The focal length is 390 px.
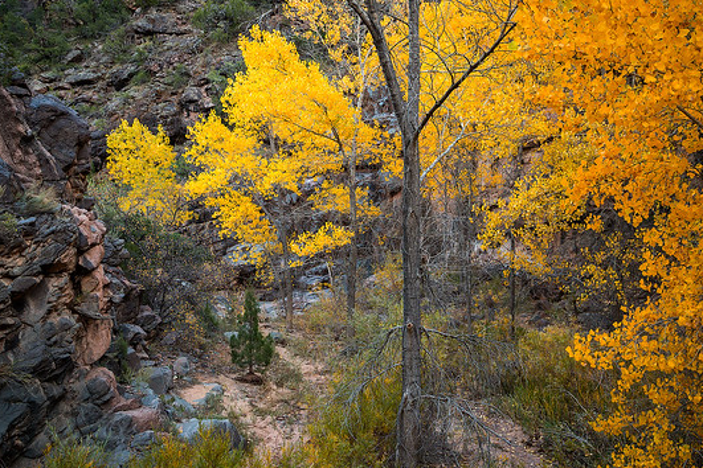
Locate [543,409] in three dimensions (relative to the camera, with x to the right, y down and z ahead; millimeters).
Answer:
(3076, 2801, 6103)

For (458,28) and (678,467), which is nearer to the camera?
(678,467)

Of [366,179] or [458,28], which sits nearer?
[458,28]

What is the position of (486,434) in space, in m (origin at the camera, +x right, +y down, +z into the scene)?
(1.31, 1.93, 3.71)

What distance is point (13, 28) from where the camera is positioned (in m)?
31.3

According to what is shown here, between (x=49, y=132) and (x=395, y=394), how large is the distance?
7.54 meters

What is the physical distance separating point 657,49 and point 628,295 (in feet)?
23.9

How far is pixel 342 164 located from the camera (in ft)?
33.6

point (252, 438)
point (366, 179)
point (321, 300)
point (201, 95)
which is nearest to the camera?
point (252, 438)

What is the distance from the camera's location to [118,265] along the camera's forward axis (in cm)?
796

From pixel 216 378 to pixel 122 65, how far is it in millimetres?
30627

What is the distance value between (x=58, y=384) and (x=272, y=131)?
328 inches

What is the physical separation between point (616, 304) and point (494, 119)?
4867mm

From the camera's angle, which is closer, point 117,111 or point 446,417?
point 446,417

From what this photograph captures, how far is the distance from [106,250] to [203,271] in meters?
2.71

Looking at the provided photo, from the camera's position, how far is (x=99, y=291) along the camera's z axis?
222 inches

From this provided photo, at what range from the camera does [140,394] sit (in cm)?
576

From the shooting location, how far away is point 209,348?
30.0ft

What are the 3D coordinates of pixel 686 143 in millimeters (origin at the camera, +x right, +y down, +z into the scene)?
(2740, -742, 3035)

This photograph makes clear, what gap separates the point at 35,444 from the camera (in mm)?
4193

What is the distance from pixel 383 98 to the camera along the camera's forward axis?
16.2 metres

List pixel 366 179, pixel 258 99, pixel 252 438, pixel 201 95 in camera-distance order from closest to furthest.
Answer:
pixel 252 438, pixel 258 99, pixel 366 179, pixel 201 95

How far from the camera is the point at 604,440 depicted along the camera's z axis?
5196 millimetres
